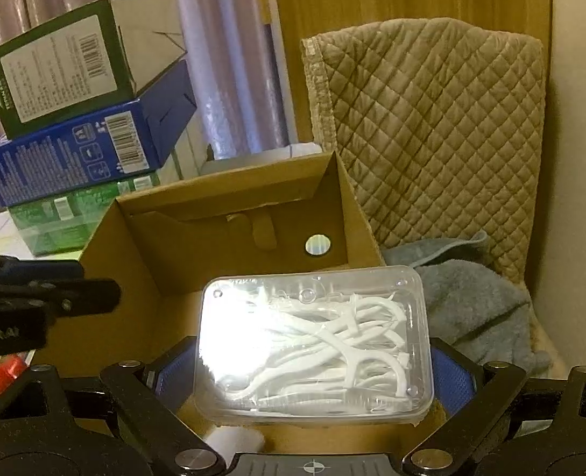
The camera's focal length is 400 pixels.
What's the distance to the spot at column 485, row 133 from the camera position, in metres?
0.608m
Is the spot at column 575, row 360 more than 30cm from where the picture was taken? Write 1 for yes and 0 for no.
1
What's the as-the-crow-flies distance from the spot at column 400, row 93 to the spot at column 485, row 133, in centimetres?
16.9cm
